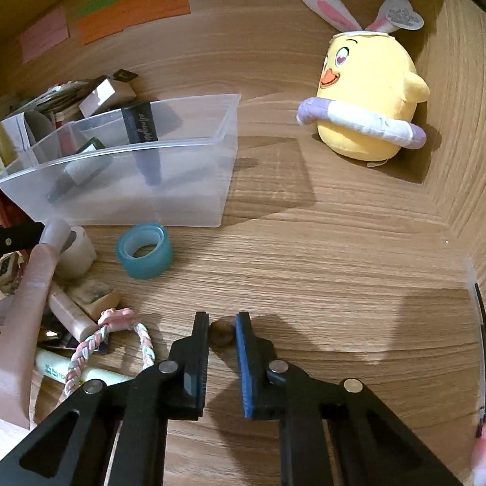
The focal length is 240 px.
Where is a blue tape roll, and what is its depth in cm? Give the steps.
Position in the image: (152, 264)
Edge pixels: (118, 259), (170, 244)
Span in pixels = sqrt((170 - 118)^2 + (259 - 244)^2) = 54 px
Physical span: about 3.7 cm
Depth = focal length * physical span / span in pixels = 240 * 3.7 / 54 = 16.4 cm
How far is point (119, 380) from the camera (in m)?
0.100
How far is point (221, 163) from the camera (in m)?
0.161
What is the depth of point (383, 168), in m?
0.240
